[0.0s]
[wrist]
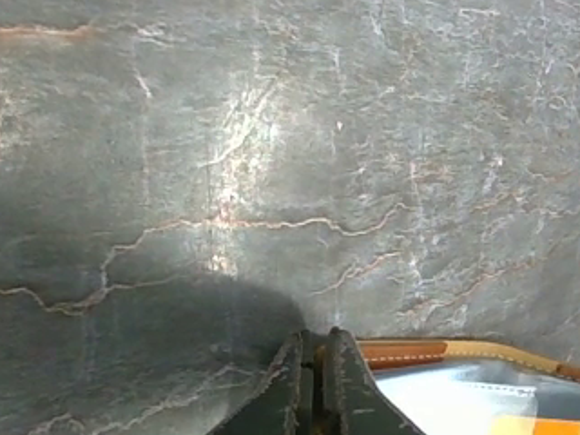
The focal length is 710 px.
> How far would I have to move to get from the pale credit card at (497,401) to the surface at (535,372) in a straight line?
0.6 in
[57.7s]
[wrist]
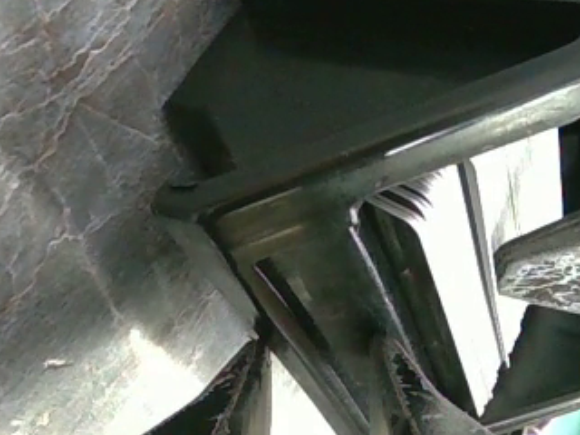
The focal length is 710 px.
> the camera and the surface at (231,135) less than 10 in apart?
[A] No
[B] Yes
[B] Yes
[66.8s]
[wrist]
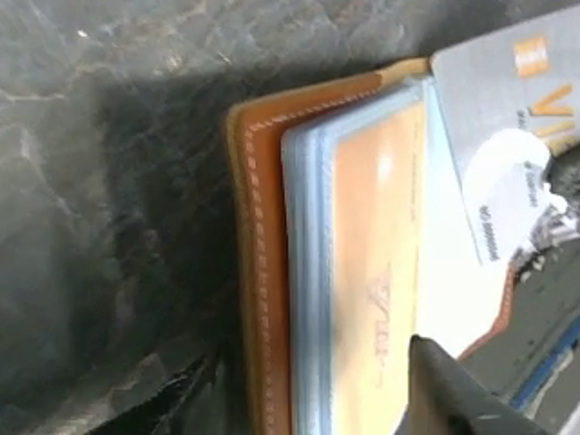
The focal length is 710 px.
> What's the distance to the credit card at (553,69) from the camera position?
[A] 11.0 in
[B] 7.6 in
[B] 7.6 in
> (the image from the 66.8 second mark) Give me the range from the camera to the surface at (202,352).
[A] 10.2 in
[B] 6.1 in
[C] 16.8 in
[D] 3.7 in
[B] 6.1 in
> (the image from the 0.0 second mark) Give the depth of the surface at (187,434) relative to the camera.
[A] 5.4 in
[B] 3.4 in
[A] 5.4 in
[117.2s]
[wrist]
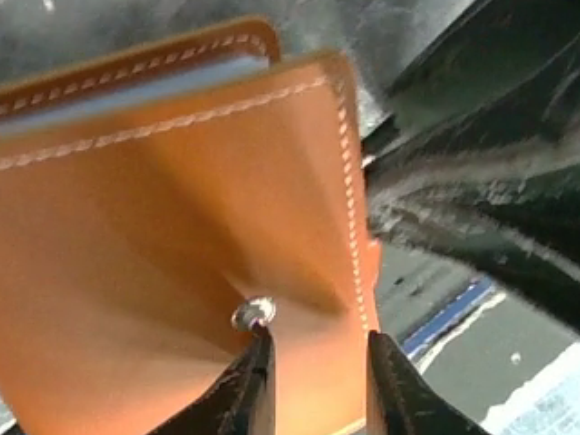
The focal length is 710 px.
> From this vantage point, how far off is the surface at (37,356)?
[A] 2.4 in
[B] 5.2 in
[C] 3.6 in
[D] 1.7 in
[B] 5.2 in
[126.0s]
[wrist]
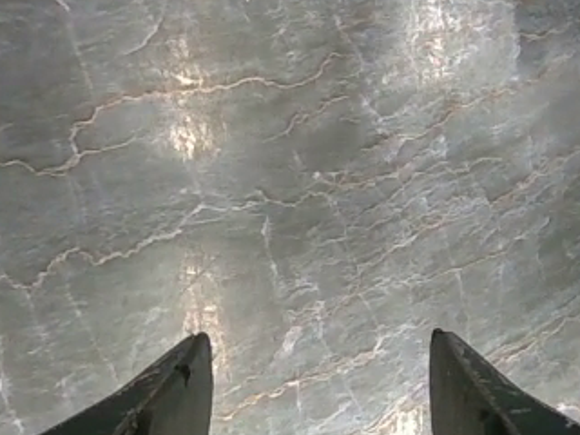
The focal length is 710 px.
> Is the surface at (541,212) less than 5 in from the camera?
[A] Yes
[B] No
[B] No
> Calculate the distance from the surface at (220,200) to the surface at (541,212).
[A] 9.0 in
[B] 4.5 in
[B] 4.5 in
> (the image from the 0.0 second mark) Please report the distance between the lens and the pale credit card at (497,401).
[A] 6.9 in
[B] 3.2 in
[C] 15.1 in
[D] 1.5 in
[A] 6.9 in
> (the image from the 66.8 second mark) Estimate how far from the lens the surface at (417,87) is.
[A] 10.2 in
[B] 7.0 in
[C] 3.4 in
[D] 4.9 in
[B] 7.0 in
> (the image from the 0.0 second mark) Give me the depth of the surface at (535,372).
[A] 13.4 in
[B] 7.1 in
[B] 7.1 in
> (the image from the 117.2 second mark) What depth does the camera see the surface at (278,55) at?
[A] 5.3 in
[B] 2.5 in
[A] 5.3 in
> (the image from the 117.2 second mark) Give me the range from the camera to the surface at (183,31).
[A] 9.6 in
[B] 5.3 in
[B] 5.3 in
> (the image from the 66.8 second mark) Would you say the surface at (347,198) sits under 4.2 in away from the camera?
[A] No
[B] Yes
[A] No
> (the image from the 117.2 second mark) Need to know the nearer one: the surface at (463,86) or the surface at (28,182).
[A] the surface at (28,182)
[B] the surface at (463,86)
[A] the surface at (28,182)
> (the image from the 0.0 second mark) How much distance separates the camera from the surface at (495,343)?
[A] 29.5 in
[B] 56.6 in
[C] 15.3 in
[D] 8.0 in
[D] 8.0 in
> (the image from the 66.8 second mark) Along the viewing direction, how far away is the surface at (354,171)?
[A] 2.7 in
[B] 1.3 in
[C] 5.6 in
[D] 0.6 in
[C] 5.6 in
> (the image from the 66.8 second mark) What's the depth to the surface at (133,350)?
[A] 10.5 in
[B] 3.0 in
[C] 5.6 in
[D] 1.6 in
[C] 5.6 in
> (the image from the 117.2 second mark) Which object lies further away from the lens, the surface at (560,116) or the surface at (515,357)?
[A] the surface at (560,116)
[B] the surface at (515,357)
[B] the surface at (515,357)
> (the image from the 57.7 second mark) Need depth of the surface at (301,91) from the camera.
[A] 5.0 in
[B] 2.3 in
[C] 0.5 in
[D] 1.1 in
[A] 5.0 in
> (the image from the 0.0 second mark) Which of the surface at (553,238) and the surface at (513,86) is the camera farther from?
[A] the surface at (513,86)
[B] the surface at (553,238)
[B] the surface at (553,238)
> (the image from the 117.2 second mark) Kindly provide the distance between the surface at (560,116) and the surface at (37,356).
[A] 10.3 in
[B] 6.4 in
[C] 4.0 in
[C] 4.0 in
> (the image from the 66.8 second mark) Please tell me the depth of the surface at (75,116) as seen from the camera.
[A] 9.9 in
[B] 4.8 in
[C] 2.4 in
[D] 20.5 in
[B] 4.8 in
